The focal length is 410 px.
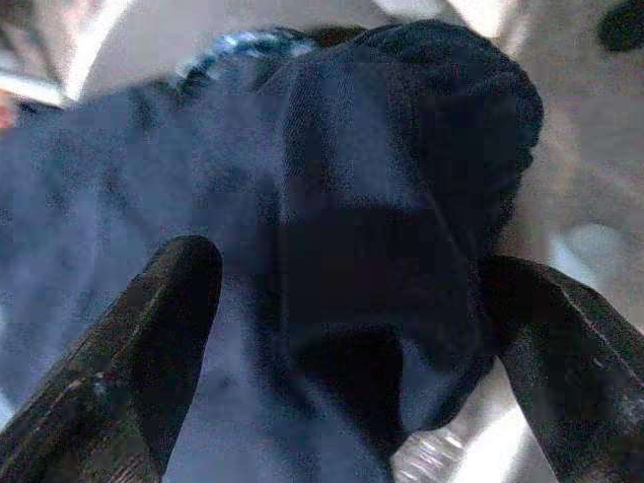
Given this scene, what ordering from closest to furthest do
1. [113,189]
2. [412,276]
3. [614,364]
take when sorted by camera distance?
[614,364], [412,276], [113,189]

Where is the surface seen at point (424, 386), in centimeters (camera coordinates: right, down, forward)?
(2.1, 3.0, 8.4)

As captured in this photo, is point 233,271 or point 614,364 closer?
point 614,364

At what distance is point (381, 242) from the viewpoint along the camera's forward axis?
0.084 meters

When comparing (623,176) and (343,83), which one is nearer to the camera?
(343,83)

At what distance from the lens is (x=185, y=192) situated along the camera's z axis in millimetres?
131

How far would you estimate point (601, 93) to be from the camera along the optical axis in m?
0.580

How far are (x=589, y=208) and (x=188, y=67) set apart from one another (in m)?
0.586

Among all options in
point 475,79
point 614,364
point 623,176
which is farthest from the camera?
point 623,176

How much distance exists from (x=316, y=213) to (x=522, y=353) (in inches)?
2.05

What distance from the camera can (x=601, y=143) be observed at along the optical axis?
0.583 metres

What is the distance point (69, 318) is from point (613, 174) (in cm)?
67.8

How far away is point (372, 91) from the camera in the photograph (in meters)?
0.099

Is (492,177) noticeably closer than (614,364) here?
No

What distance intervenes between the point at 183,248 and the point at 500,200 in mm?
91

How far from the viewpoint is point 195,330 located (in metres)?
0.084

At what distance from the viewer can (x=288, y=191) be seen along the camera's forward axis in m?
0.091

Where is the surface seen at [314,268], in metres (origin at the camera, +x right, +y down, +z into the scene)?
(-0.002, 0.006, 0.085)

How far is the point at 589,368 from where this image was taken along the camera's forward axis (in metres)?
0.066

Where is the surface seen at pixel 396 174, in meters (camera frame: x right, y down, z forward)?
(0.016, -0.015, 0.089)

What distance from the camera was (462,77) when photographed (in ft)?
0.407

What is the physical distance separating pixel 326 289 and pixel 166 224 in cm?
7.2

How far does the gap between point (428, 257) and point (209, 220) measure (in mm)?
65
